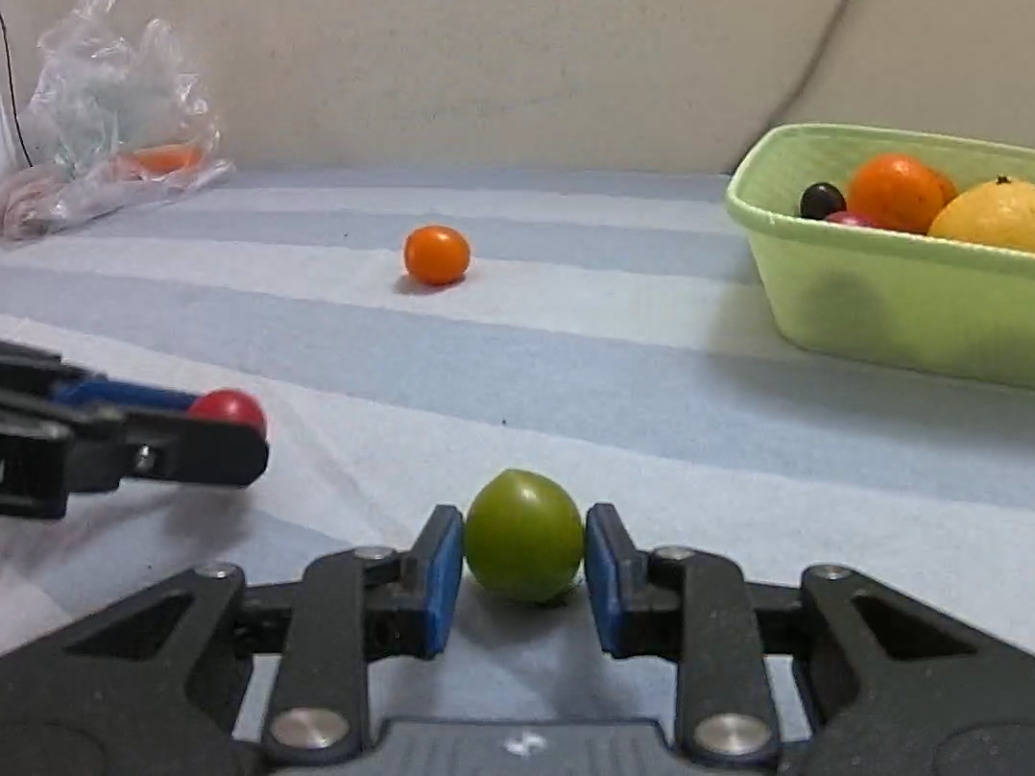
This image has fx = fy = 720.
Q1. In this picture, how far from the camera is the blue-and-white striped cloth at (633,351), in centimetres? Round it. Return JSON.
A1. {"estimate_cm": 26}

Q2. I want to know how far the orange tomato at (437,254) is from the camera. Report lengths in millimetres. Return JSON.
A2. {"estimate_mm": 324}

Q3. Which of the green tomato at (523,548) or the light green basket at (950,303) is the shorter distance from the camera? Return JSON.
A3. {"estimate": "green tomato"}

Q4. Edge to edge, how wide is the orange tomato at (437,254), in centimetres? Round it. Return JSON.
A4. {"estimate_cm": 3}

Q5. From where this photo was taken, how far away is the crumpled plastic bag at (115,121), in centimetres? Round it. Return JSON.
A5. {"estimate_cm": 60}

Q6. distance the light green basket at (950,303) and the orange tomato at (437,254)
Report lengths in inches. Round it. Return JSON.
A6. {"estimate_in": 9}

